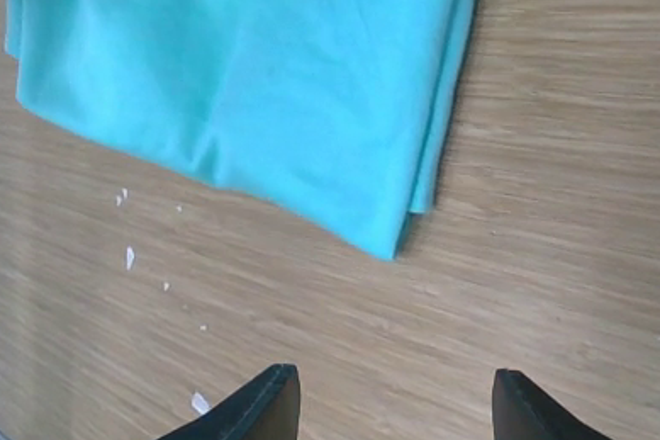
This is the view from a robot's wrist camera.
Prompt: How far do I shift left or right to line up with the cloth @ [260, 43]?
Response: Roughly 7 cm to the left for the cloth.

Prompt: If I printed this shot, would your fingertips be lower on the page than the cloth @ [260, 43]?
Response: Yes.

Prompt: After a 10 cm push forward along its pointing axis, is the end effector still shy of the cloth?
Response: yes

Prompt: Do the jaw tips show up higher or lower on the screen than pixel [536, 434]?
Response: The jaw tips are higher in the photo.

